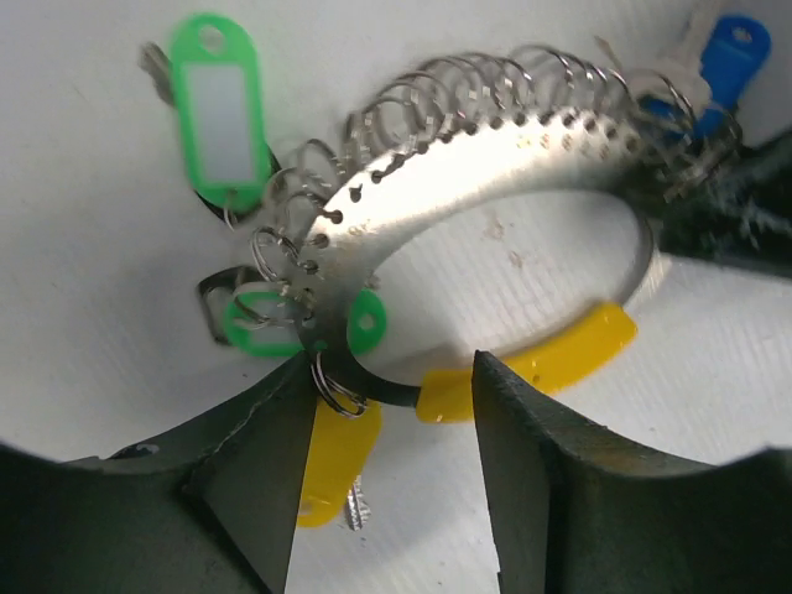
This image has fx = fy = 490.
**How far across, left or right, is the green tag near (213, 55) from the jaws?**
The off-center distance of the green tag near (213, 55) from the gripper centerline is 0.051 m left.

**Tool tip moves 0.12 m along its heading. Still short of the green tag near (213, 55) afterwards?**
No.

